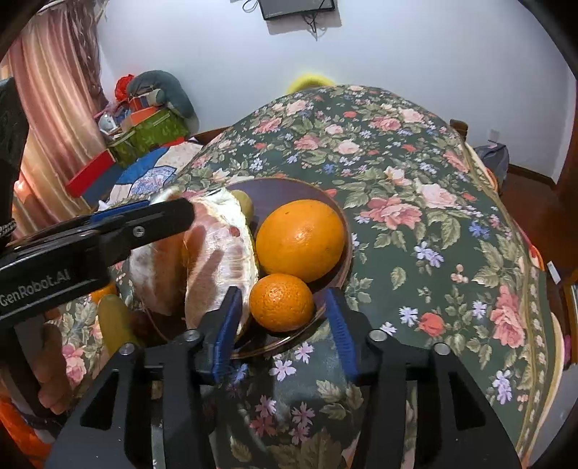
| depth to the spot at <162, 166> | 0.84 m |
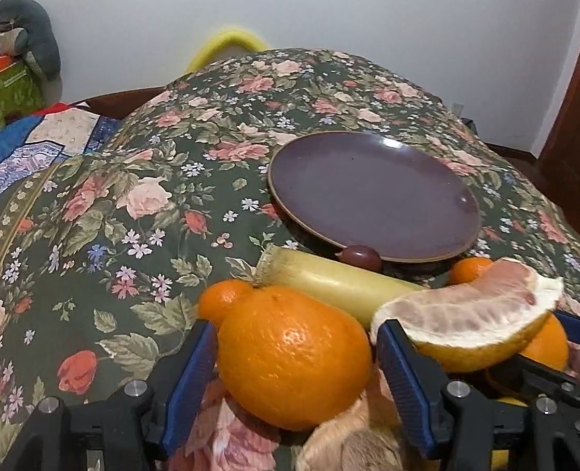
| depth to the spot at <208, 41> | 1.22 m |
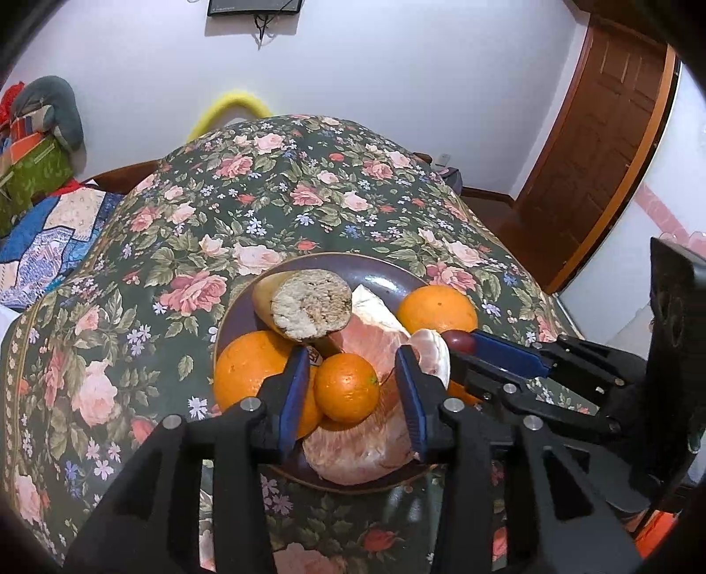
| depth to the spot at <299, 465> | 0.13 m |
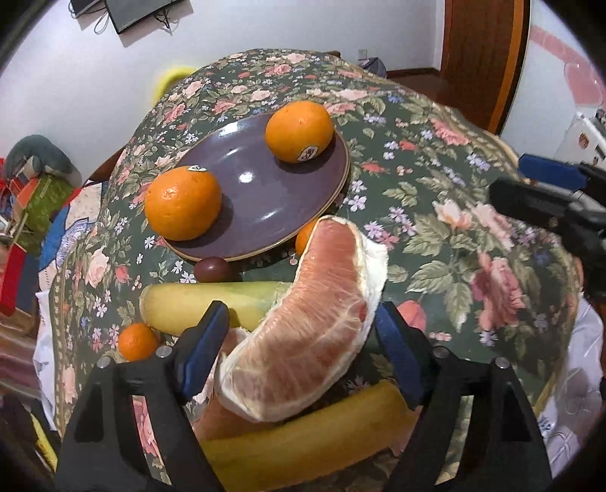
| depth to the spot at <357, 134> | 0.22 m |
